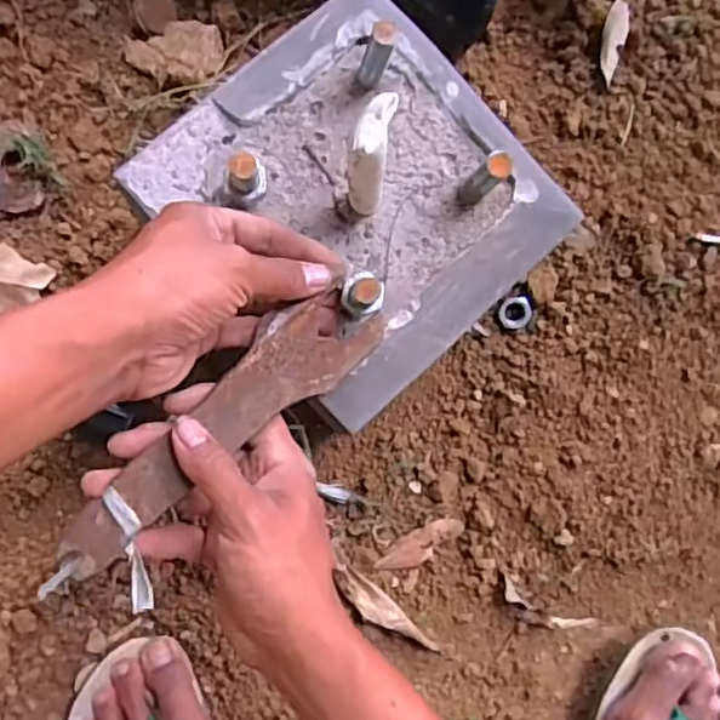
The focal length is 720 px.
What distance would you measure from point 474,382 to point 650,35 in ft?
1.081

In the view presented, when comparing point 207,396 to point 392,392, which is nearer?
point 207,396

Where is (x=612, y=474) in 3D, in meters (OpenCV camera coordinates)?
(0.198, 0.090, 0.567)

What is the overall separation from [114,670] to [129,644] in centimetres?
1.9

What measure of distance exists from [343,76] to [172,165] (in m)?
0.118

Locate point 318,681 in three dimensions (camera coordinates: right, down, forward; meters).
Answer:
(-0.020, 0.155, 0.349)

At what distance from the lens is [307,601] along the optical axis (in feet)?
1.153

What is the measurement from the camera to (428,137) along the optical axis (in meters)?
0.451

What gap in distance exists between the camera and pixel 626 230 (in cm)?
57.8

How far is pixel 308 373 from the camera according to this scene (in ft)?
1.310

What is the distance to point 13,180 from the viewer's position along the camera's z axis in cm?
54.3

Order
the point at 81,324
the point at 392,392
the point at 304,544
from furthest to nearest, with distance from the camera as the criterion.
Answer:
the point at 392,392 > the point at 304,544 > the point at 81,324

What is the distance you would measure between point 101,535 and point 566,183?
0.423 meters

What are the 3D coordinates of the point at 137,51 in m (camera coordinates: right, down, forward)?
(-0.169, -0.234, 0.549)

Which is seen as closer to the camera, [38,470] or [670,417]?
[38,470]

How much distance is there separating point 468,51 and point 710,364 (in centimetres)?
32.6

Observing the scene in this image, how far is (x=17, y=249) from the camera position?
1.786 feet

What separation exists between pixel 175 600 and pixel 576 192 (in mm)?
440

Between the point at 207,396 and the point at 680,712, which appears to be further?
the point at 680,712

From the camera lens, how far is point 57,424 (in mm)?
308

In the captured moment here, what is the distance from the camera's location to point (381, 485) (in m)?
0.548

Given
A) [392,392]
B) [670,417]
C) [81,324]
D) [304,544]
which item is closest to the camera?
[81,324]

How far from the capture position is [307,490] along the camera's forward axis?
1.244 ft
